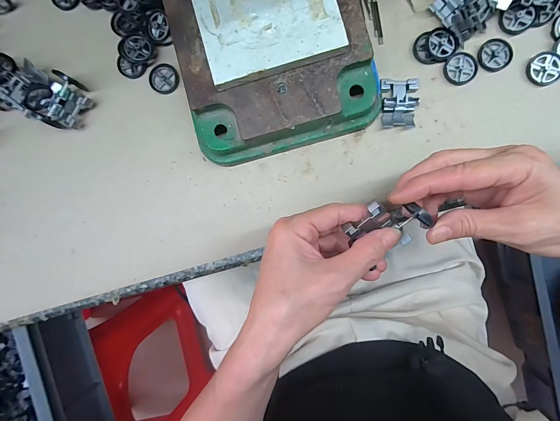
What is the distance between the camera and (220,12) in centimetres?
22.8

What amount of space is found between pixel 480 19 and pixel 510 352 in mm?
797

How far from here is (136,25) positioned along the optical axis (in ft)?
0.91

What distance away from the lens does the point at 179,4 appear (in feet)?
0.80

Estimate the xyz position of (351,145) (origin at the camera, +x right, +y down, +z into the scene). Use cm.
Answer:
(6.6, -6.0, 27.0)

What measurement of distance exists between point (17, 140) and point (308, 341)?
386mm

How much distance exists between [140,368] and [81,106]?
0.94m

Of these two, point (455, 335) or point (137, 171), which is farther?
point (455, 335)

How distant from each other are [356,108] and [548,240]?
15.7cm

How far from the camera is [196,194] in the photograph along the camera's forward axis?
27.9cm

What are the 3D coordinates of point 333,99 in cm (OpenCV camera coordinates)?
(4.2, -8.7, 23.3)

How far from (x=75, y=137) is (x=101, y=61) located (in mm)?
79

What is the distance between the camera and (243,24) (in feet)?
0.74

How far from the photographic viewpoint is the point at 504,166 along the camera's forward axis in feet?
0.58

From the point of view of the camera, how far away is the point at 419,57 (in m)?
0.27

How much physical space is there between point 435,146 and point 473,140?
3.3cm

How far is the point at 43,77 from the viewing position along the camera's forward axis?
27.8 centimetres

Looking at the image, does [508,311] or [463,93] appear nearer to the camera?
[463,93]

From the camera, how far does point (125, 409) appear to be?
1.990 feet

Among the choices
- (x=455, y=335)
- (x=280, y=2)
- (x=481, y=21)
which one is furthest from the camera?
(x=455, y=335)

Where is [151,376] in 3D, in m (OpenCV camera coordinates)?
(-0.421, 0.542, 0.963)

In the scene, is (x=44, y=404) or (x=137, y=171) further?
(x=44, y=404)

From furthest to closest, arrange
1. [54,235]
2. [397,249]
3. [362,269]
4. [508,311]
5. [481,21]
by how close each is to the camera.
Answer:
1. [508,311]
2. [397,249]
3. [54,235]
4. [481,21]
5. [362,269]
